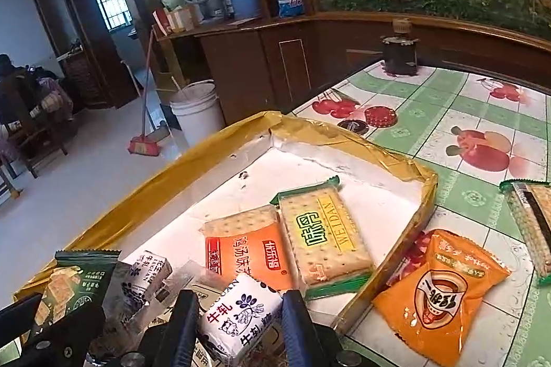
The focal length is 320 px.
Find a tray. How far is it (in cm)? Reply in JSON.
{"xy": [423, 202], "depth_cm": 18.4}
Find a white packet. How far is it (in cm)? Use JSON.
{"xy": [242, 322], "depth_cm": 11.1}
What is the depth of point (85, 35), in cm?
289.1
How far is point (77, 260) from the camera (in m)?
0.185
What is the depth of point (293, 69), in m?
1.330
